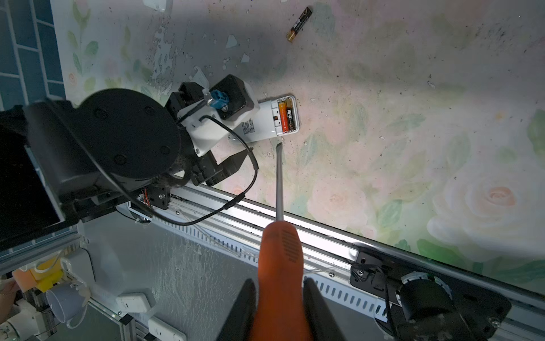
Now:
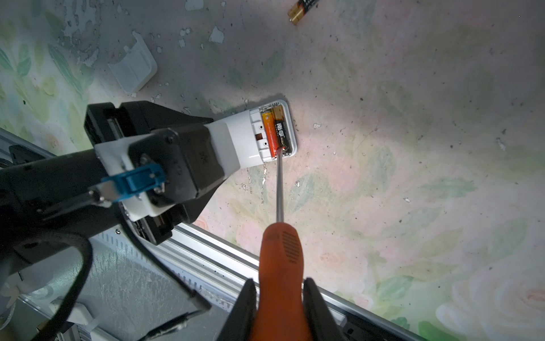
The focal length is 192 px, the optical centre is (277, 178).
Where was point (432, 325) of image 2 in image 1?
[428, 242]
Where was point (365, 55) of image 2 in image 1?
[335, 50]
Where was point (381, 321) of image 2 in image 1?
[387, 248]
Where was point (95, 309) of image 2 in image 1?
[152, 296]
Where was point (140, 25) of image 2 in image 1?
[199, 62]
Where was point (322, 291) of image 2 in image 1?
[336, 230]
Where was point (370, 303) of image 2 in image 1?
[375, 232]
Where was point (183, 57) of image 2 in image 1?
[225, 75]
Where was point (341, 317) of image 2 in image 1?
[354, 252]
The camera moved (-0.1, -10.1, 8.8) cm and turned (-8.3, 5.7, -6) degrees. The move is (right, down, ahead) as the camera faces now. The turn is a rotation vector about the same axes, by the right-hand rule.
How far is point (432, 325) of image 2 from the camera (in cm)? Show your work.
In image 1: (428, 242)
Lens distortion: small, but non-square pixels can throw off triangulation
Depth: about 23.2 cm
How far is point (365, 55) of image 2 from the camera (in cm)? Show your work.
In image 1: (335, 50)
Lens distortion: small, but non-square pixels can throw off triangulation
Depth: about 16.3 cm
